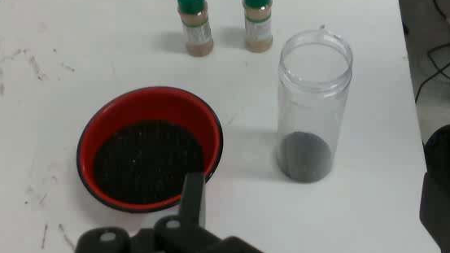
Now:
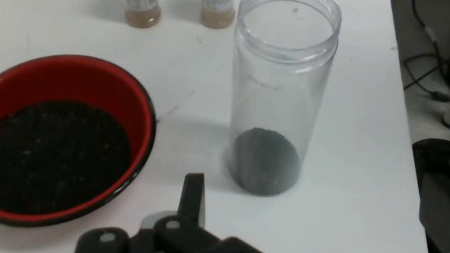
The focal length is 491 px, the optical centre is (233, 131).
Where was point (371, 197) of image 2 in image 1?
[389, 179]
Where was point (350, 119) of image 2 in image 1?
[370, 119]
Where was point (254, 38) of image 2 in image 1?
[293, 77]
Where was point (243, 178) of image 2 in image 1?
[289, 170]
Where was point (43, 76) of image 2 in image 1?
[136, 103]
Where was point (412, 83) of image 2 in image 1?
[437, 72]
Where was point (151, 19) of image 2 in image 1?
[207, 49]
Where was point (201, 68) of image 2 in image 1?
[249, 86]
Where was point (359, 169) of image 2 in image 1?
[379, 158]
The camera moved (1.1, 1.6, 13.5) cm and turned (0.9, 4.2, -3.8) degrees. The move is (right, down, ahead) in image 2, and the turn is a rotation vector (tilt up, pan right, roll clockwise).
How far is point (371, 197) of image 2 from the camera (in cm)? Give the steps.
In image 1: (389, 179)
Lens distortion: small
Without the rotation = (389, 179) rotated by (-0.9, -4.2, 3.8) degrees = (347, 195)
Shift in x = 347 − 371 = -24 px
Pixels from centre = 347 − 233 = 114 px
Depth = (focal length × move right − pixels from centre × move ahead) ÷ shift = (491 × 1.1 − 114 × 13.5) ÷ (-24) = (540.1 − 1539) ÷ (-24) = -998.9 ÷ (-24) = 41.6 cm
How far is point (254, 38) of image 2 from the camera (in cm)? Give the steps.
In image 1: (293, 77)
Lens distortion: small
Without the rotation = (293, 77) rotated by (-0.9, -4.2, 3.8) degrees = (260, 88)
Shift in y = 88 − 38 = 50 px
Pixels from centre = 88 − 131 = -43 px
Depth = (focal length × move down − pixels from centre × move ahead) ÷ shift = (491 × 1.6 − (-43) × 13.5) ÷ 50 = (785.6 − (-580.5)) ÷ 50 = 1366.1 ÷ 50 = 27.3 cm
